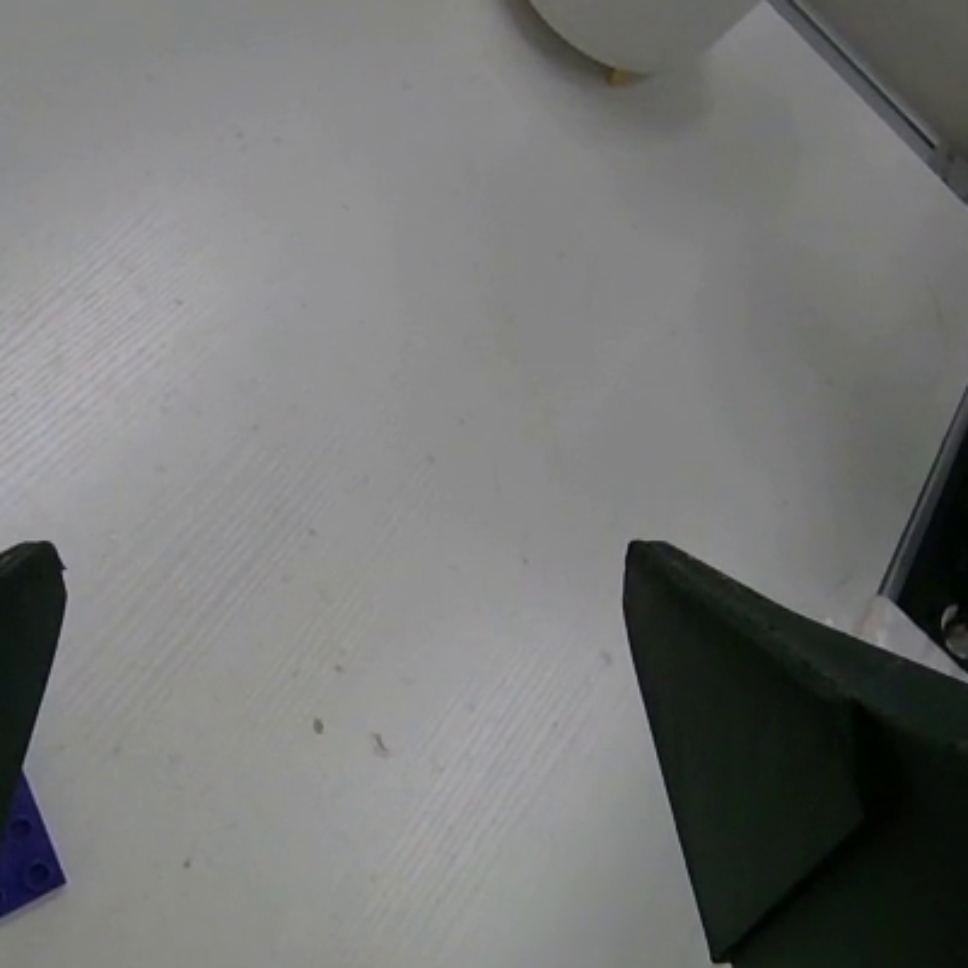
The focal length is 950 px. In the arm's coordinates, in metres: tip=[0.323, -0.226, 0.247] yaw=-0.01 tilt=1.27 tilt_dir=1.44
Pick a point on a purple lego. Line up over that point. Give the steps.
Purple lego: pixel (25, 867)
Going straight down, the gripper lands at: (139, 703)
Gap right in the picture ≈ -0.035 m
Gap up in the picture ≈ -0.056 m
Picture right, in the arm's axes = (cos(yaw), sin(yaw)) = (cos(-0.01), sin(-0.01)) = (1.000, -0.010)
Picture up, in the arm's axes = (-sin(yaw), cos(yaw)) = (0.010, 1.000)
Move = gap right × picture right + gap up × picture up = -0.035 × (1.000, -0.010) + (-0.056) × (0.010, 1.000) = (-0.036, -0.056) m
Target = tip + move = (0.323, -0.226) + (-0.036, -0.056) = (0.287, -0.282) m
Length of the move = √((-0.036)² + (-0.056)²) = 0.067 m
Lined up before moving (within 0.02 m)? 0.067 ≥ 0.02, so no
